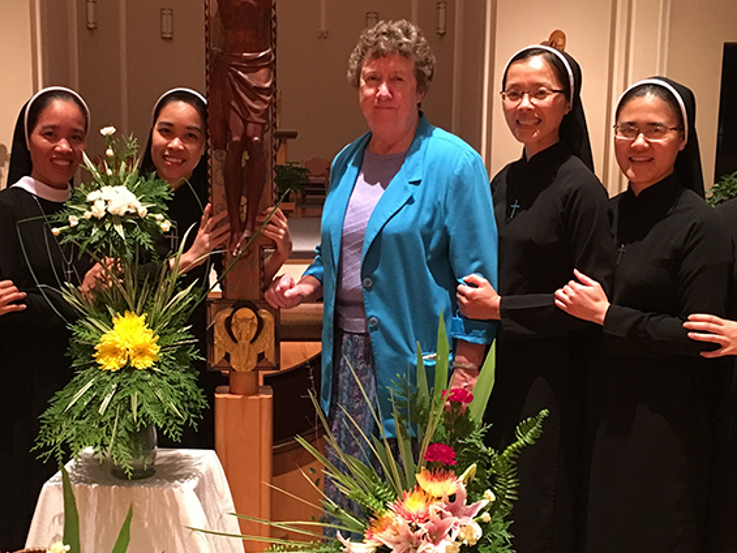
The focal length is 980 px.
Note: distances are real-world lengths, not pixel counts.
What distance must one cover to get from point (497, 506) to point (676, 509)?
698 millimetres

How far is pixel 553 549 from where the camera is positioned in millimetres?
2797

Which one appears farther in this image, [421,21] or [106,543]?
[421,21]

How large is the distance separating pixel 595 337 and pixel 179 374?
1.15 m

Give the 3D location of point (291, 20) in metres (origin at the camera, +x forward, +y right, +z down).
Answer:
(15.56, -1.23, -4.09)

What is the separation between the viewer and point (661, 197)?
2694 millimetres

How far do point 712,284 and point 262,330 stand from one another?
1244mm

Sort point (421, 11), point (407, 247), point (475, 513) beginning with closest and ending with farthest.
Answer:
point (475, 513)
point (407, 247)
point (421, 11)

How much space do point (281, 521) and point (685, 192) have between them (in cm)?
167

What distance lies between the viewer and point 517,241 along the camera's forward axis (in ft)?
9.02

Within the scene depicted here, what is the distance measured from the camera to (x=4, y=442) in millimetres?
2905

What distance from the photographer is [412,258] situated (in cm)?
265

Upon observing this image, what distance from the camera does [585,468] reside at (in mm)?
2773

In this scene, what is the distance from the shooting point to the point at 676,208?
2671 millimetres

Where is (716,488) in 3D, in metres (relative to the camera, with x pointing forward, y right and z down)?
(2.72, 0.94, 0.57)

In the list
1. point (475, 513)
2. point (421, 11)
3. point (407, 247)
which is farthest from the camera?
point (421, 11)

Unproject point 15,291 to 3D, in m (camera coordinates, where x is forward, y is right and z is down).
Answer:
(2.74, -1.00, 0.04)

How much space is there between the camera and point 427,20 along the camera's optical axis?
15382mm

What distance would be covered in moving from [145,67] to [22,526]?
43.5ft

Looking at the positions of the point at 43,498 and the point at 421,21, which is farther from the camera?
the point at 421,21

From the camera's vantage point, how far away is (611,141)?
1099 centimetres

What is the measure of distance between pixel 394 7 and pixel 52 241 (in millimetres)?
13519
